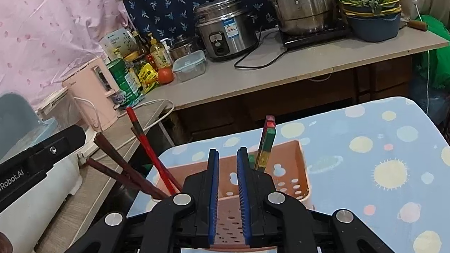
**Question:** Judging by the image, how wide do you think the steel pot located at (224, 26) is? (Unit: cm) Reply in plain English.
**Answer:** roughly 23.4 cm

**Question:** Give the depth of the steel pot located at (224, 26) relative to the camera. (Unit: cm) Reply in plain English.
**Answer:** Looks like 88.5 cm.

**Question:** what is distance of the basket located at (285, 165) to the camera
(Unit: cm) Reply in plain English.
**Answer:** The depth is 26.3 cm.

